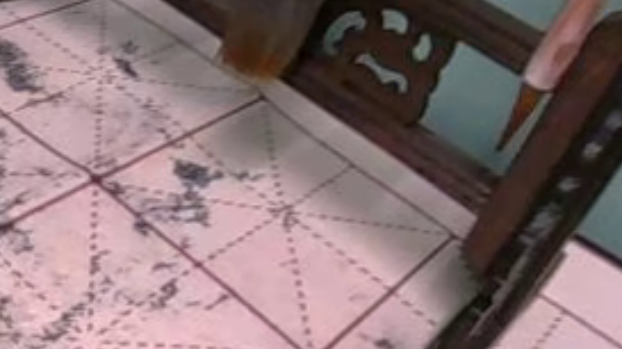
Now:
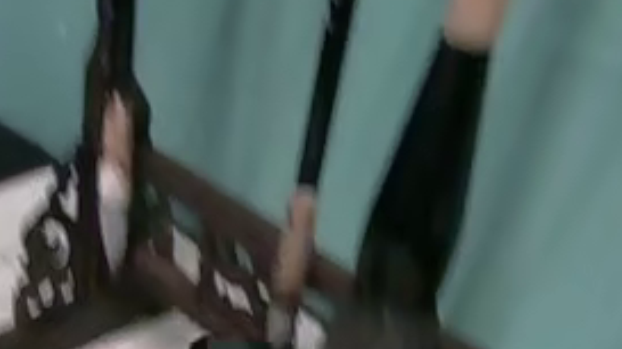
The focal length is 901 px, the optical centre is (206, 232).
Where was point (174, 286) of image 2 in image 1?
out of view
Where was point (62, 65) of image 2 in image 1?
out of view
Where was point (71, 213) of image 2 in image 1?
out of view
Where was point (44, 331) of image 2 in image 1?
out of view
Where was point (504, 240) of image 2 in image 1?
out of view
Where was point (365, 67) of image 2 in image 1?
out of view
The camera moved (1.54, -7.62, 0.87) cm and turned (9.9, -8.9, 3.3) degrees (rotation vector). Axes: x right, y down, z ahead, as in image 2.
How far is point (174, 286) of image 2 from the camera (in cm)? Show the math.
Same point in image 1: out of view, so can't triangulate
Depth ≈ 34.6 cm
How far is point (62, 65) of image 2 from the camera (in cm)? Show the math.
Same point in image 1: out of view, so can't triangulate
Depth ≈ 52.8 cm
